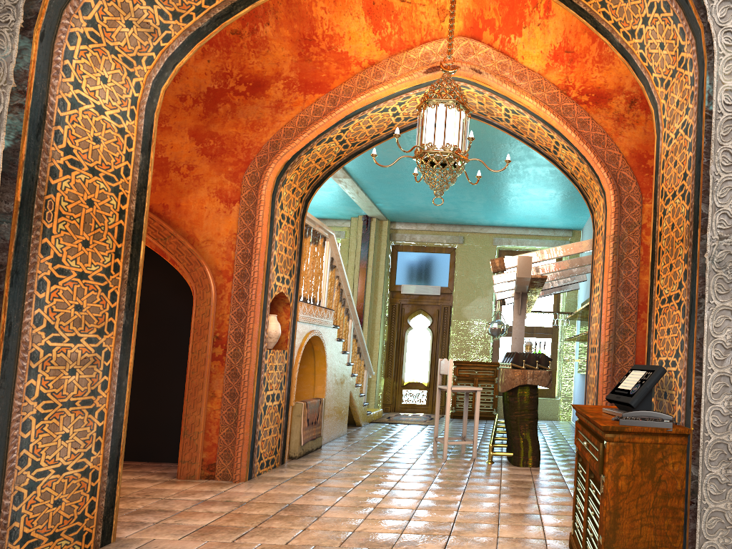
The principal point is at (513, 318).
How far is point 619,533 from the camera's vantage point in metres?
3.16

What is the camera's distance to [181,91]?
6474mm

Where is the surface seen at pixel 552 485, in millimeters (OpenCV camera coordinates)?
(470, 1830, 6651)

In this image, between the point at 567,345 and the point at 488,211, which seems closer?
the point at 488,211

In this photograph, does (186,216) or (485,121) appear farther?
(485,121)

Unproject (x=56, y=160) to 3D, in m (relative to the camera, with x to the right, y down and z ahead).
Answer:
(-2.59, -0.89, 3.43)

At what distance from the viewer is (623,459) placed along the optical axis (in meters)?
3.18

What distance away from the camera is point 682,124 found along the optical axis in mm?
3665

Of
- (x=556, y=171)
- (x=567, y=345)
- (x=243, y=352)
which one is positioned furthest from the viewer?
(x=567, y=345)

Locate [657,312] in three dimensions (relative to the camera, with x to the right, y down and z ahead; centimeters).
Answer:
(95, -4, 401)

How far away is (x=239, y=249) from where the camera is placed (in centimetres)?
636

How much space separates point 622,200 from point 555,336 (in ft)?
26.1

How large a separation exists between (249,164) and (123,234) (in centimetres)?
261

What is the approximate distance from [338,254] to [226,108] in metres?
3.00

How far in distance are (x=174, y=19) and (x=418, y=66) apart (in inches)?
108

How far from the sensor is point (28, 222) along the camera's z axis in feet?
10.7

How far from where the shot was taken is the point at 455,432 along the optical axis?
11037mm

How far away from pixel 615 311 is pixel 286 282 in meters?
3.77

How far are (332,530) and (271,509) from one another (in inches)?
34.0

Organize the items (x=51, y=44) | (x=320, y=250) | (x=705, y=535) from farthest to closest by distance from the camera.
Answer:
(x=320, y=250)
(x=51, y=44)
(x=705, y=535)

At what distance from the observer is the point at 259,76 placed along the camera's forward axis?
6.49m

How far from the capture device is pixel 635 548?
315 centimetres

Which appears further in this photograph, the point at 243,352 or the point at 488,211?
the point at 488,211
